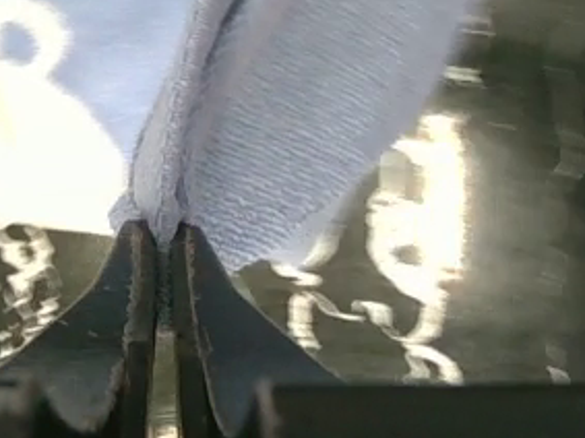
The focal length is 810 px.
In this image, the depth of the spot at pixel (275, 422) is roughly 4.2 centimetres.
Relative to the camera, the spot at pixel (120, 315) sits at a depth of 10.1 centimetres.
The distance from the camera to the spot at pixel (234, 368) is 8.5 centimetres.
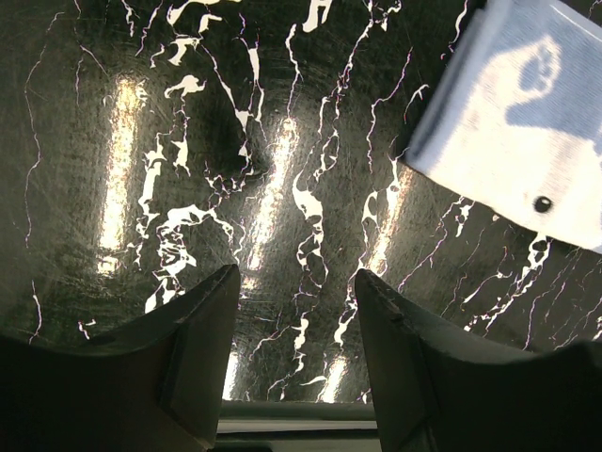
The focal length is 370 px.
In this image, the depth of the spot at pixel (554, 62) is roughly 24.8 centimetres.
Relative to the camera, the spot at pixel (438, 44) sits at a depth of 23.1 centimetres.
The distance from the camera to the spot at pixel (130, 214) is 22.3 centimetres.
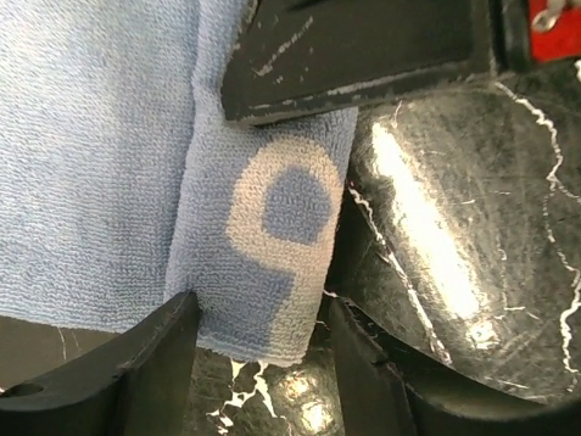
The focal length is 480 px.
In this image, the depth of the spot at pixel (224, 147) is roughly 13.3 centimetres.
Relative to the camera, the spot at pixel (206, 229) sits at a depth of 13.7 centimetres.
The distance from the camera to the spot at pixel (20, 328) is 17.2 centimetres.
